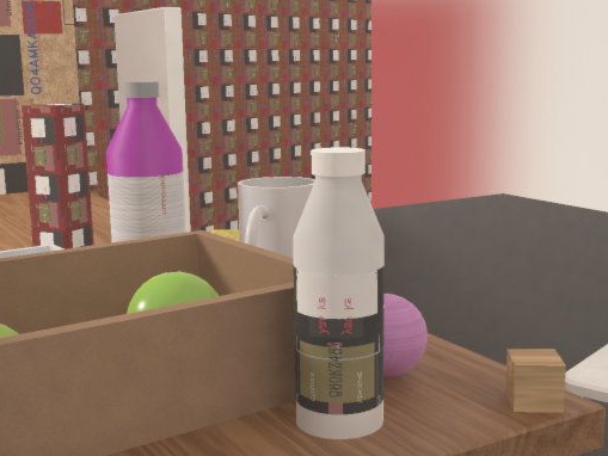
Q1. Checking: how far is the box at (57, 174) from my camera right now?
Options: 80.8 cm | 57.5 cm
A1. 80.8 cm

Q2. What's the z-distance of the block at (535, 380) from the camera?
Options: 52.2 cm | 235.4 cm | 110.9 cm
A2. 52.2 cm

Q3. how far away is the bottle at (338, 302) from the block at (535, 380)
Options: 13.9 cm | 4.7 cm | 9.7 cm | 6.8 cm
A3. 13.9 cm

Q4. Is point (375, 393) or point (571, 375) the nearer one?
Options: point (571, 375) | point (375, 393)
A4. point (375, 393)

